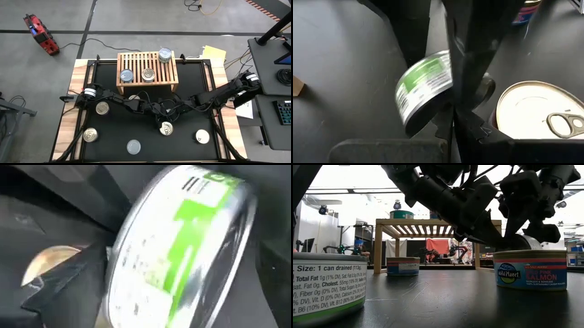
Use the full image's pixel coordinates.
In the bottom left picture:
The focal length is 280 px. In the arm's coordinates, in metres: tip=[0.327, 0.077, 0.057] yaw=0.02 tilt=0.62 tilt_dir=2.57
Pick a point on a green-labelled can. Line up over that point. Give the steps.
Green-labelled can: at (180, 262)
Going straight down, the gripper lands at: (188, 256)
Gap right in the image ~ 0.002 m
Gap up in the image ~ 0.000 m
Image right, in the arm's axes = (cos(yaw), sin(yaw)) = (cos(0.02), sin(0.02)) = (1.000, 0.020)
Image up, in the arm's axes = (-sin(yaw), cos(yaw)) = (-0.020, 1.000)
Move = gap right * image right + gap up * image up = 0.002 * (1.000, 0.020) + 0.000 * (-0.020, 1.000) = (0.002, 0.000) m
Goal = tip + move = (0.327, 0.077) + (0.002, 0.000) = (0.329, 0.077) m
Distance to move = sqrt(0.002**2 + 0.000**2) = 0.002 m
Lined up before the move (within 0.02 m)? 0.002 < 0.02, so yes
